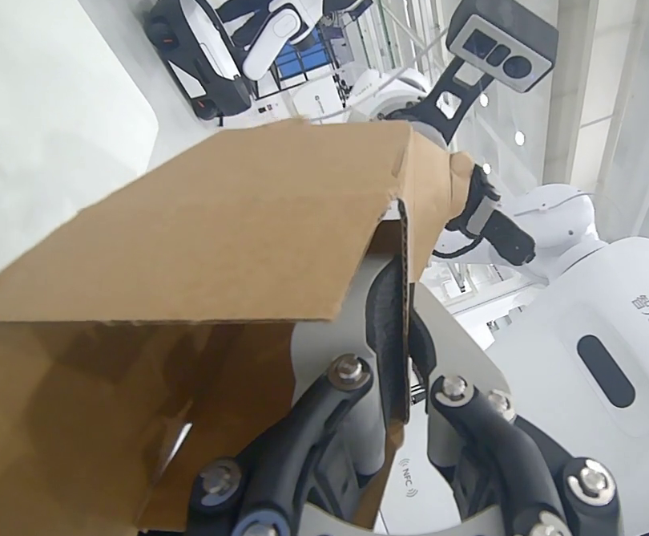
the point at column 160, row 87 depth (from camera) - 2232 mm
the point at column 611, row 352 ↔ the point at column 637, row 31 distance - 5479 mm
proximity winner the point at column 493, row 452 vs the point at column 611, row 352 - the point at column 493, row 452
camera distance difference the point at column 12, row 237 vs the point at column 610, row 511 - 254 mm
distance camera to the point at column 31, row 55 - 396 mm
